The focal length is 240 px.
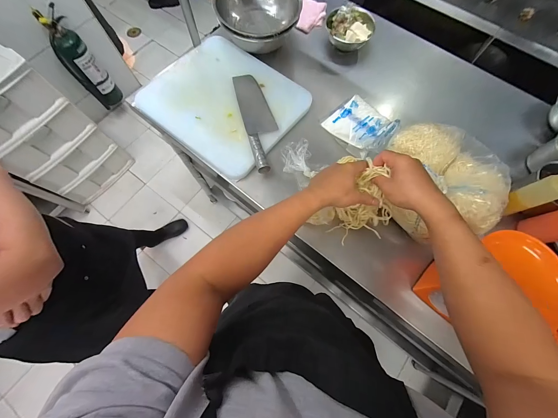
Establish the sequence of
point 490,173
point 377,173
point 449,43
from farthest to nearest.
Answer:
point 449,43 > point 490,173 > point 377,173

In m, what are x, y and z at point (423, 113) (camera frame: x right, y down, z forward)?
(0.585, -0.390, 0.965)

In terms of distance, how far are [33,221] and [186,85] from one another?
47.9 cm

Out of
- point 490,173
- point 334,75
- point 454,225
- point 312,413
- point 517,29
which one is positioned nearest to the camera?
point 312,413

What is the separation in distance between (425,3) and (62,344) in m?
2.111

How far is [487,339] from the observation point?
28.6 cm

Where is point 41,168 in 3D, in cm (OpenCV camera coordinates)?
(-117.0, -19.9, 117.8)

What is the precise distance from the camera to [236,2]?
0.712 meters

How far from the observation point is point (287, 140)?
65.1 cm

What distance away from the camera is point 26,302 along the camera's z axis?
1.303 feet

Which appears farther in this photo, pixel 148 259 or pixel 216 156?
pixel 148 259

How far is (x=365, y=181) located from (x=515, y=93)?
687 millimetres

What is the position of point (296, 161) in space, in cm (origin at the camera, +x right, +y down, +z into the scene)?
(4.7, -12.3, 61.8)

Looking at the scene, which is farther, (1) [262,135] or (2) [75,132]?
(2) [75,132]

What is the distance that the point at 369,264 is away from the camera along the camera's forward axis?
59.5 cm

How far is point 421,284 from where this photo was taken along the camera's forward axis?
1.727ft

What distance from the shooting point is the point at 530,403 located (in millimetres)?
242

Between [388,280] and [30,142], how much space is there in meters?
1.539

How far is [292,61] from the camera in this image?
78.8 centimetres

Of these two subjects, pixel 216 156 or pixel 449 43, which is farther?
pixel 449 43

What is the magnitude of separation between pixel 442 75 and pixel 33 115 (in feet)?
5.455

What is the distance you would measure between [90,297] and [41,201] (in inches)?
43.10

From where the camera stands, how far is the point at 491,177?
524mm
